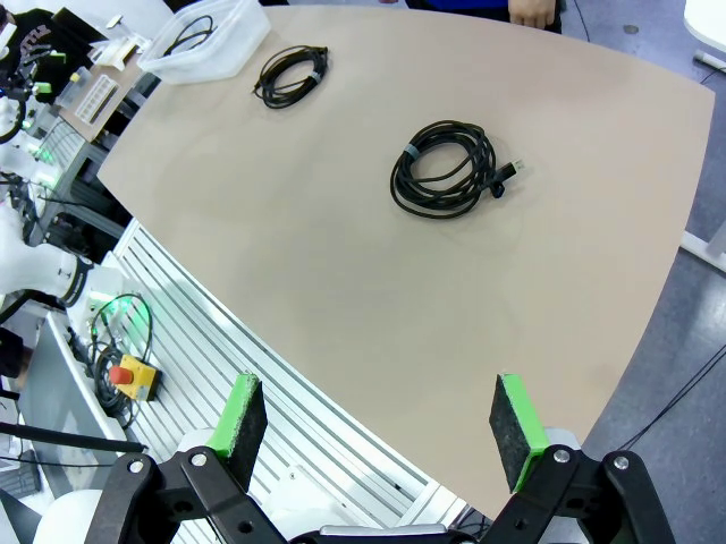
Compared to pixel (x=373, y=305), how much farther from the lens is pixel (x=644, y=416)?
=> About 530 mm.
Compared to pixel (x=594, y=274), how much farther from the lens is pixel (x=343, y=396)?
=> About 68 mm.
Judging from the image, how far is pixel (x=373, y=305) from pixel (x=343, y=396)?
=> About 110 mm.
Find the distance between pixel (x=457, y=350) and the camera.
=> About 416 mm.
